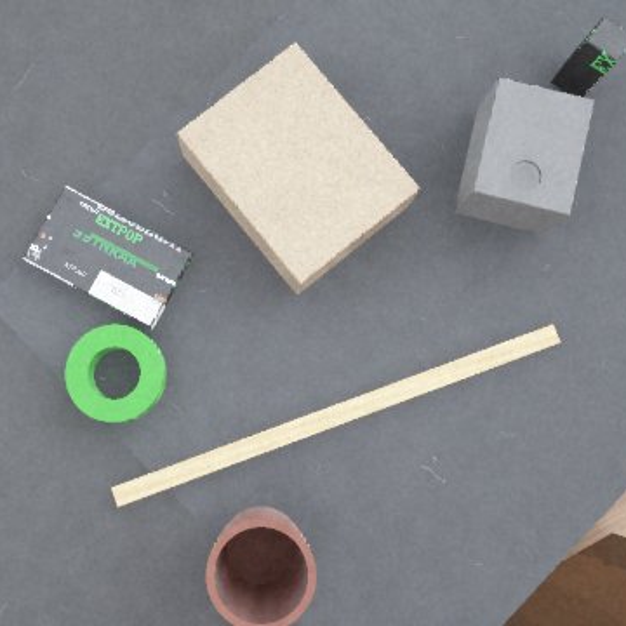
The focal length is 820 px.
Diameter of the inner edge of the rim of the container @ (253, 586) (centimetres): 4.7 centimetres
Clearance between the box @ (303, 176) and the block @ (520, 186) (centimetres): 3.0 centimetres
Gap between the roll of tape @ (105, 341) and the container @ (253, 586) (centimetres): 8.2 centimetres
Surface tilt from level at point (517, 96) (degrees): 0 degrees
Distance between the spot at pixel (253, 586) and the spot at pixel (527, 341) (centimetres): 22.4 centimetres
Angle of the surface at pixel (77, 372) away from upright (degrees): 90 degrees
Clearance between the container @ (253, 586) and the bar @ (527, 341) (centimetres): 2.8 centimetres
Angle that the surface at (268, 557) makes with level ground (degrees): 0 degrees
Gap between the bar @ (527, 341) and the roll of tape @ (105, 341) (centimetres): 3.5 centimetres
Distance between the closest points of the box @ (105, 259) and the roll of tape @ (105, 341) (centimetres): 0.5 centimetres
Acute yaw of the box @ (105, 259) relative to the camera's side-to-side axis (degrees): 28 degrees
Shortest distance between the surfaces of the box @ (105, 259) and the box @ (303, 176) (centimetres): 3.5 centimetres
